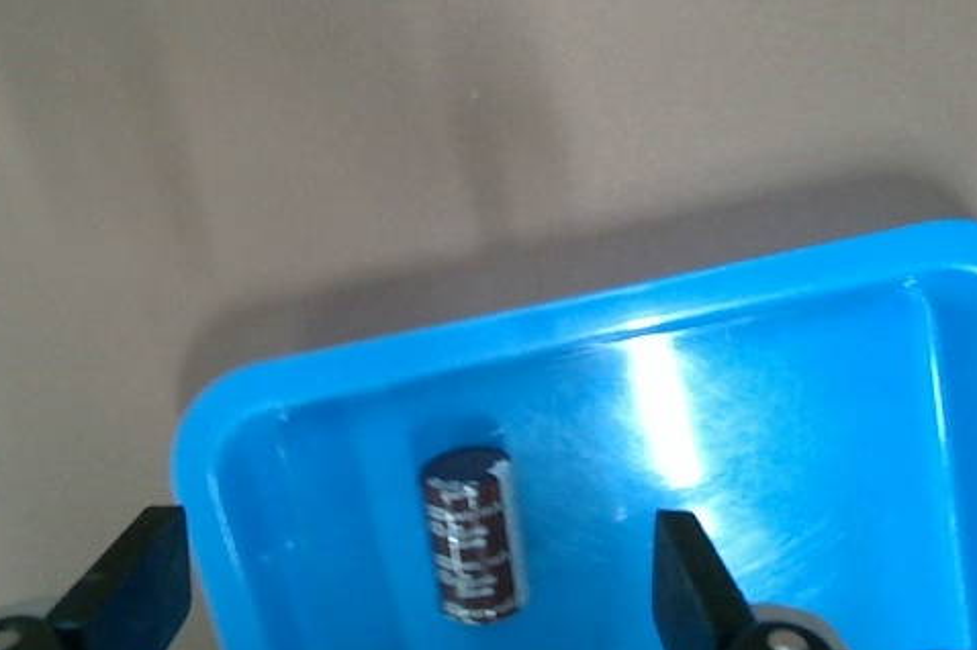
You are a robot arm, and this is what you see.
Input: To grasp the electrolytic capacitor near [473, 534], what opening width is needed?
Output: 2.6 centimetres.
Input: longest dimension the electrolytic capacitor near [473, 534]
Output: 5.3 centimetres.
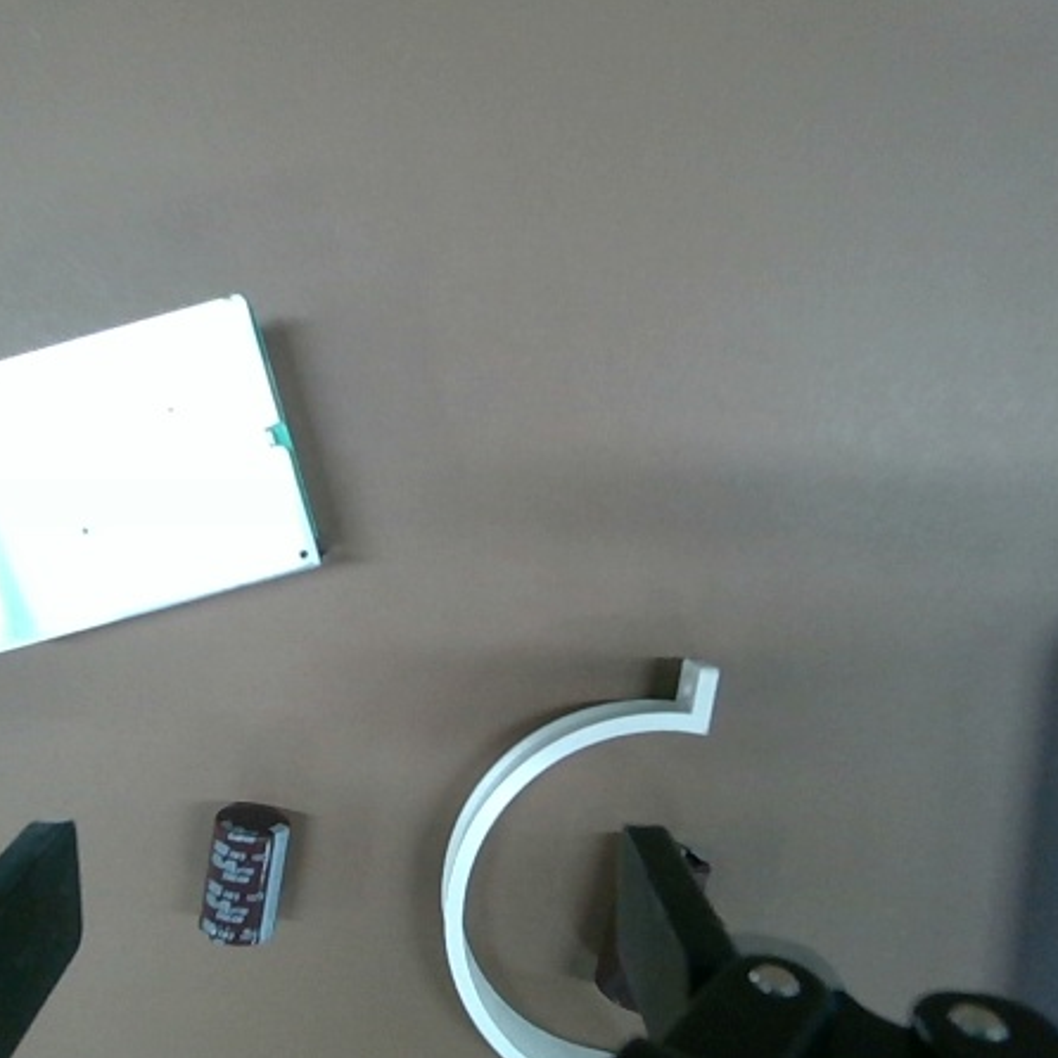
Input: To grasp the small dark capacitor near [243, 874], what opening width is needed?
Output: 3.0 centimetres.
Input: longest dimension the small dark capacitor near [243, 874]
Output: 5.2 centimetres.
